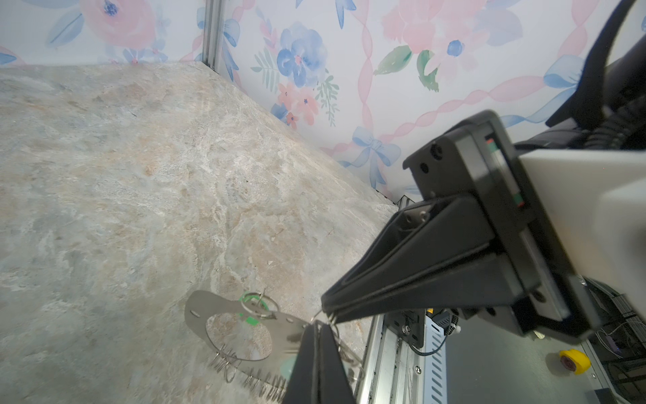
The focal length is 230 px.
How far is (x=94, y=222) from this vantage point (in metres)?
0.283

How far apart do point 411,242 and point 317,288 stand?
0.910ft

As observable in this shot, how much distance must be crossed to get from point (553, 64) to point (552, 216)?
552 millimetres

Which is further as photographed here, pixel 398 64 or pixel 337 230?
pixel 398 64

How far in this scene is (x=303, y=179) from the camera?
513 millimetres

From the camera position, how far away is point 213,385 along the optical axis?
0.233 meters

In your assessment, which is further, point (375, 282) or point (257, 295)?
point (257, 295)

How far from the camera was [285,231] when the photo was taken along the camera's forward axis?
1.310 feet

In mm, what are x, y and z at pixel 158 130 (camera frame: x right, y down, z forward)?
(-301, -133, 426)

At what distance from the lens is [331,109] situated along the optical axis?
0.637 metres

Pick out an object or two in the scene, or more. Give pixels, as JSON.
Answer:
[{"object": "key ring", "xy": [246, 308]}]

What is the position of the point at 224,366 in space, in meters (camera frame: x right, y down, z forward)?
(-0.103, 0.164, 0.246)

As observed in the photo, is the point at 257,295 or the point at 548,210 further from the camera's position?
the point at 257,295

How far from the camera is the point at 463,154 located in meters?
0.097

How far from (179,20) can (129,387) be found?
2.400 feet

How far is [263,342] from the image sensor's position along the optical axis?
27.6 centimetres

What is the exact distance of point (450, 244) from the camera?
9.8cm

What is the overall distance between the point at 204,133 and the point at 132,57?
0.942 ft
